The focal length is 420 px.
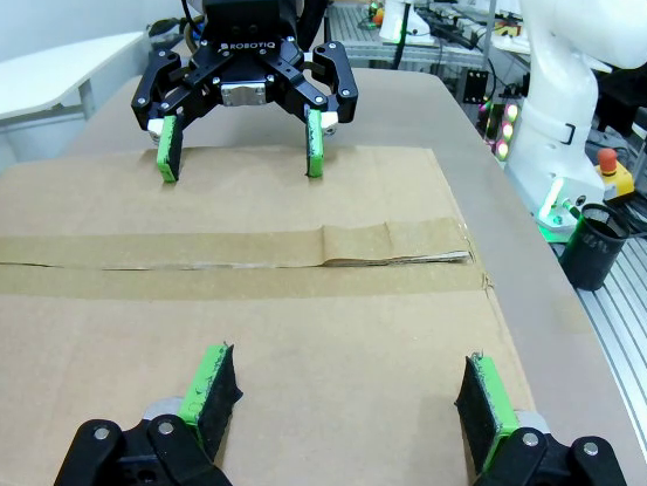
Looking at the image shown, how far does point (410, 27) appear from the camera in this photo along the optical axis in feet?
4.523

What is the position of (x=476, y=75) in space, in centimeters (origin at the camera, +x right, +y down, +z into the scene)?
(59.2, -65.3, 149.2)

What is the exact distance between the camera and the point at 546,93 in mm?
524

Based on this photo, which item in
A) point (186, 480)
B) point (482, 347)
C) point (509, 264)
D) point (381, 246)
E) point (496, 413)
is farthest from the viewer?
point (509, 264)

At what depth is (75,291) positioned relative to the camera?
181mm

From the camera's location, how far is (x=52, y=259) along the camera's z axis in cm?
20.2

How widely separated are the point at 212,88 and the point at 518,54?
1617mm

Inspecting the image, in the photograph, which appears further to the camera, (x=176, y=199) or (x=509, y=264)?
(x=509, y=264)

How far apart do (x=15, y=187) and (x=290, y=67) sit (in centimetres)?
21.9

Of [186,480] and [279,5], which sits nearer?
[186,480]

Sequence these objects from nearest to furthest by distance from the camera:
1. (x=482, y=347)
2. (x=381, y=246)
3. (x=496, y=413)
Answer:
1. (x=496, y=413)
2. (x=482, y=347)
3. (x=381, y=246)

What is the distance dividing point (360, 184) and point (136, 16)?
2.830m

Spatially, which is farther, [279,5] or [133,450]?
[279,5]

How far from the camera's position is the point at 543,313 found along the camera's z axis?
32.0 centimetres

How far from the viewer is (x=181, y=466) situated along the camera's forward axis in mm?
78

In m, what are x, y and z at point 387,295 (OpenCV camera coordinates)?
(0.029, 0.024, 0.189)

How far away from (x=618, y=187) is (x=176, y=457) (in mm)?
802

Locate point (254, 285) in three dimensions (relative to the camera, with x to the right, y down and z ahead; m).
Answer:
(-0.032, 0.019, 0.192)

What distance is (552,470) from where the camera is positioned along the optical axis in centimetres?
8.1

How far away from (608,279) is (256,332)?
609 millimetres

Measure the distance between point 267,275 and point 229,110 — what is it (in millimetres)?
465

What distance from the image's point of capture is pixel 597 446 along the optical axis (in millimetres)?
80

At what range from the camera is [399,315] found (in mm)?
179
